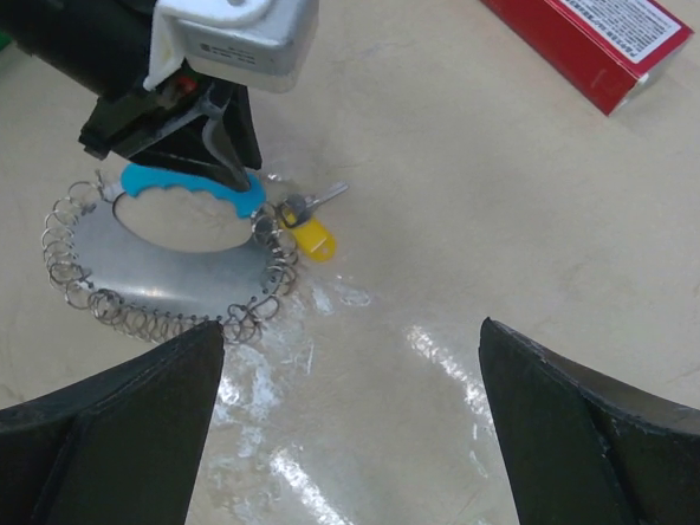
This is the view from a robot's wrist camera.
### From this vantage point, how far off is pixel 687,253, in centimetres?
29.4 cm.

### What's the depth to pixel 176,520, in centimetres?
11.0 cm.

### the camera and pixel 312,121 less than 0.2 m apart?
No.

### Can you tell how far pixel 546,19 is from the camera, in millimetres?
315 mm.

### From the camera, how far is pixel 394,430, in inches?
11.5 in.

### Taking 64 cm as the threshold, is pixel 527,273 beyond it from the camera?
No.

